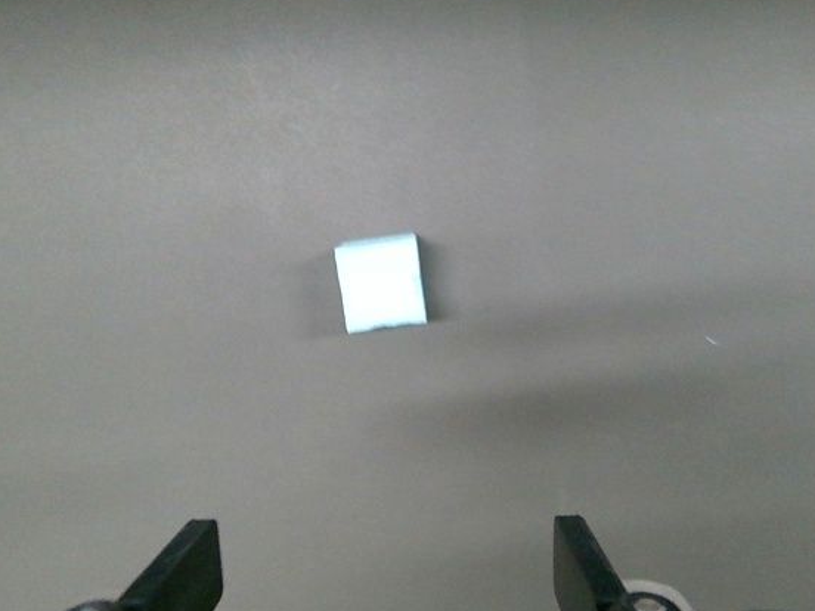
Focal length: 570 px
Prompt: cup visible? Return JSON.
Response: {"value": false}

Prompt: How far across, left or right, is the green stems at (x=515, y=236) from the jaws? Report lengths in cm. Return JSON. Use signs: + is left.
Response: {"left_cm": null}

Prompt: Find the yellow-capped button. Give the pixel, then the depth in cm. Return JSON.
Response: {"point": null, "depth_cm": null}

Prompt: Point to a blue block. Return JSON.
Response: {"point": [383, 285]}

